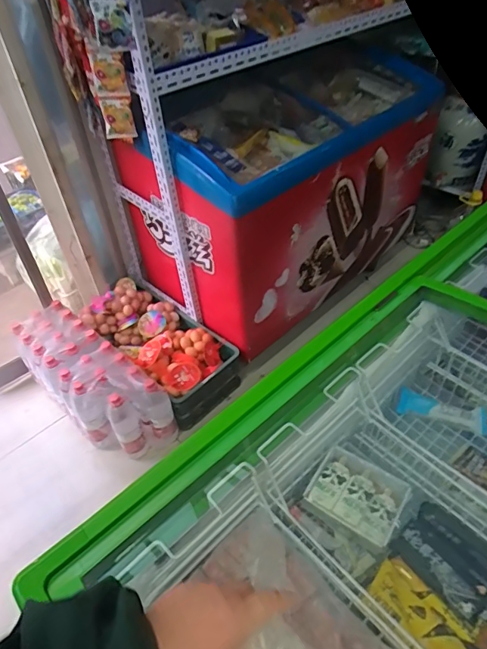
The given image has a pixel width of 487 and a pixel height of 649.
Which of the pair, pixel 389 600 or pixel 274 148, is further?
pixel 274 148

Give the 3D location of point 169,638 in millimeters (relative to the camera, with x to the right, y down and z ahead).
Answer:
(-59, 248, 357)

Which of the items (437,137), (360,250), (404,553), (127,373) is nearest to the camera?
(404,553)

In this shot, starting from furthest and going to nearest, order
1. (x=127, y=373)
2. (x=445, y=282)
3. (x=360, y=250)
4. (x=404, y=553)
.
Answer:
(x=360, y=250), (x=127, y=373), (x=445, y=282), (x=404, y=553)

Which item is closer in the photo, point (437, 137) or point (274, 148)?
point (274, 148)

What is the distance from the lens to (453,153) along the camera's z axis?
216.0 cm

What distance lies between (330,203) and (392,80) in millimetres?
716

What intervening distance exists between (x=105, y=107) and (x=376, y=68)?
1199 millimetres

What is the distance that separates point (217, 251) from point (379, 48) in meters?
1.290

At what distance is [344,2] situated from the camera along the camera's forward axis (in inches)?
65.30

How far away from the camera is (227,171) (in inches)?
56.83

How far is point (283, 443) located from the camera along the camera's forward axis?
809 mm

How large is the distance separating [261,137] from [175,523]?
4.634 feet

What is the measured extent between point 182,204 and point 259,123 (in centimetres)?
48.9

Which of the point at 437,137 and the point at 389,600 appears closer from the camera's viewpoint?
the point at 389,600

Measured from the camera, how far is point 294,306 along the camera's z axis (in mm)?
1756

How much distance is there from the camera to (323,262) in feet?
5.754

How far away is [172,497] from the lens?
26.59 inches

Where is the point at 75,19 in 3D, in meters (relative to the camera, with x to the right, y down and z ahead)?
(-0.436, -0.790, 1.170)

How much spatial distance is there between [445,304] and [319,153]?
2.281ft

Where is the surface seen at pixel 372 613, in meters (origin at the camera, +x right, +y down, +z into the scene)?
(0.206, 0.461, 0.722)

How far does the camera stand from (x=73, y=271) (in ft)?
6.371

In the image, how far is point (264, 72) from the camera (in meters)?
1.773
